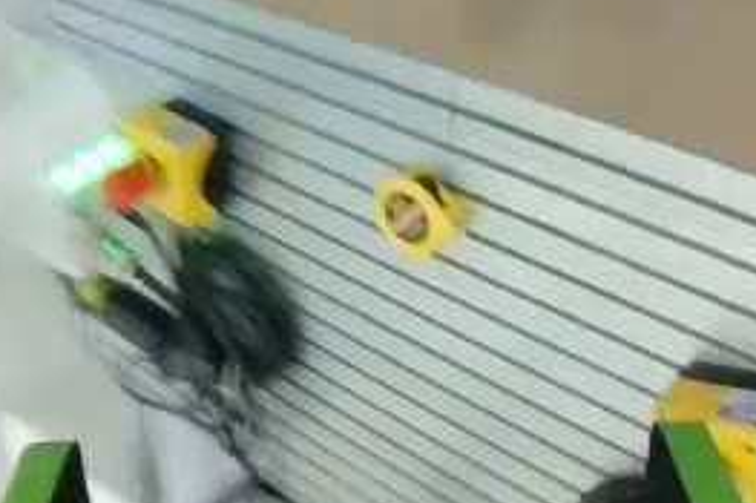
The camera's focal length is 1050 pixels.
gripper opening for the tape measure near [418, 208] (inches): 2.3
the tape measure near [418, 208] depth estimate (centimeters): 70.3
